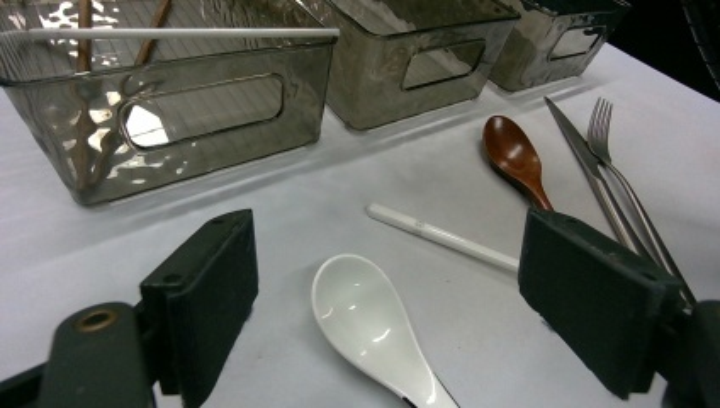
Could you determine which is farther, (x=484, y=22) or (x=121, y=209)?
(x=484, y=22)

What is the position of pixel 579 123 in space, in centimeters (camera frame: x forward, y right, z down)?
(35.4, 21.3, -7.8)

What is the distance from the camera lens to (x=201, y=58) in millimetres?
172

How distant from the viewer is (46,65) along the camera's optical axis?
0.260m

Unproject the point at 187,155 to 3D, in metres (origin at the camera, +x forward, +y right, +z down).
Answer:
(0.206, -0.097, -0.027)

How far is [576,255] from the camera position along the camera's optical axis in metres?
0.077

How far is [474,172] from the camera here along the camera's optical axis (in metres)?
0.276

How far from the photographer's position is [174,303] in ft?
0.202

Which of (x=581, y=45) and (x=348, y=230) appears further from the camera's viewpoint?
(x=581, y=45)

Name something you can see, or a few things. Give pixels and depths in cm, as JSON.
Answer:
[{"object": "dark reddish wooden spoon", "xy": [513, 157], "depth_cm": 27.5}, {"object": "glossy white ceramic spoon", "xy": [374, 327], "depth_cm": 17.2}, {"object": "steel knife", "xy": [586, 160], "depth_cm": 30.9}]

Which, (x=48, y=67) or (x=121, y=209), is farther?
(x=48, y=67)

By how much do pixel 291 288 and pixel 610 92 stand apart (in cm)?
42.4

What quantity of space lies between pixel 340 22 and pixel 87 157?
0.164 metres

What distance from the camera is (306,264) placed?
7.81 inches

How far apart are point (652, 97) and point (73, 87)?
21.24 inches

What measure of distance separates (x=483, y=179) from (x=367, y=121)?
9.6 cm

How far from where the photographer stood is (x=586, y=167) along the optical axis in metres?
0.302

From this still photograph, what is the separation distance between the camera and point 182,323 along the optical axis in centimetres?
6.3
